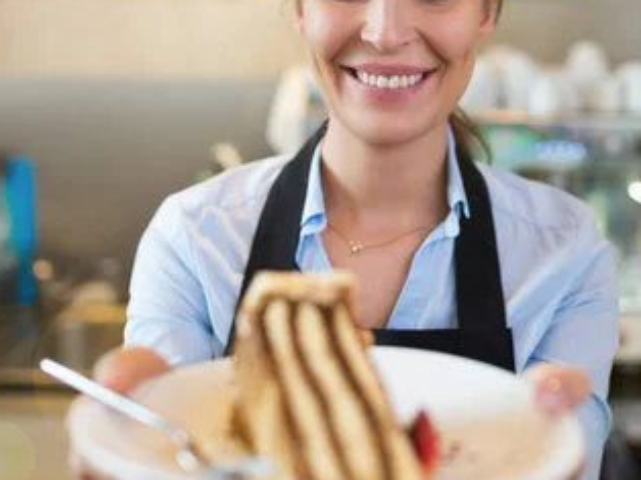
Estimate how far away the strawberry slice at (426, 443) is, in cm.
75.5
